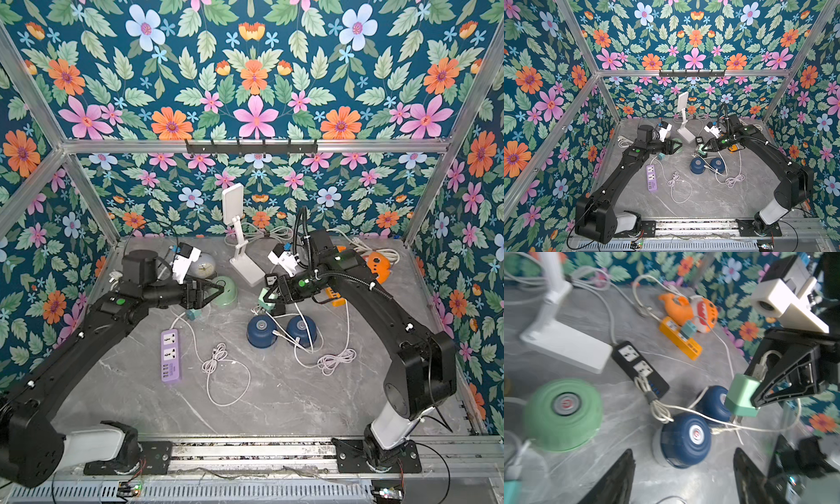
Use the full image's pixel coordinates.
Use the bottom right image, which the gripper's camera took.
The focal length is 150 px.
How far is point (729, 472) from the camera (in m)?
0.390
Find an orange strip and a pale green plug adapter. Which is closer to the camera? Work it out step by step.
Orange strip: pixel (680, 341), depth ≈ 49.6 cm
Pale green plug adapter: pixel (742, 398), depth ≈ 17.1 cm
Depths: 17.1 < 49.6
Answer: pale green plug adapter
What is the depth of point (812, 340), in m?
0.162
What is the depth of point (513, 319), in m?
0.296
